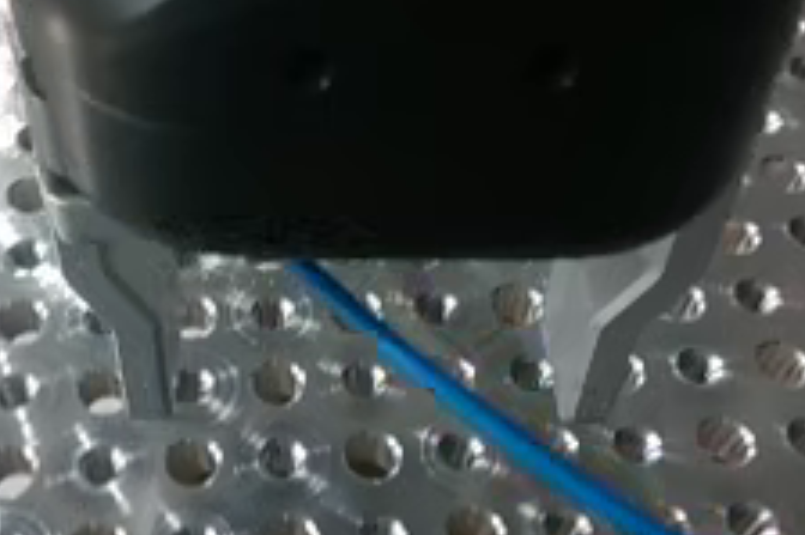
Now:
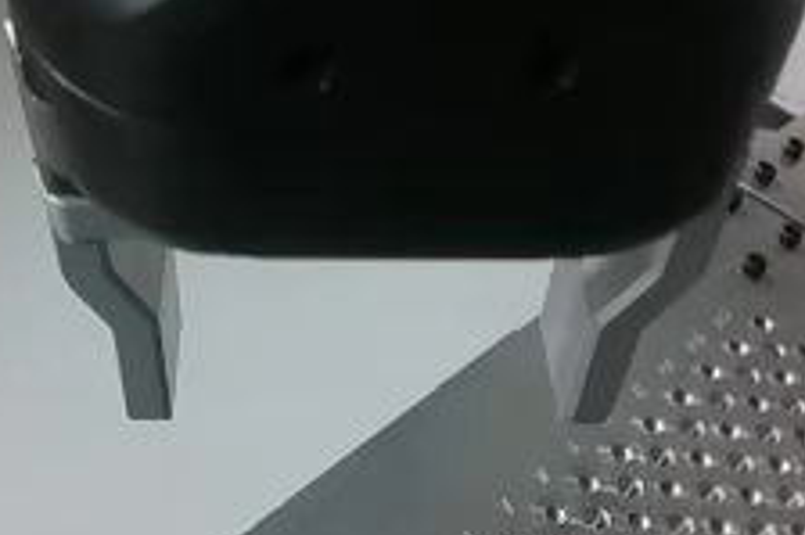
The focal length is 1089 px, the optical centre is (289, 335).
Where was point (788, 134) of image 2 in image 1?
out of view
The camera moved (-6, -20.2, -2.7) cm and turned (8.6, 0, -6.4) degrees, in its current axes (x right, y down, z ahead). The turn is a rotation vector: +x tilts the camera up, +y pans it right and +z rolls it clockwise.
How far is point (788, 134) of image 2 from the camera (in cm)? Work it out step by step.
Match in image 1: out of view, so can't triangulate
Estimated depth: about 52.6 cm
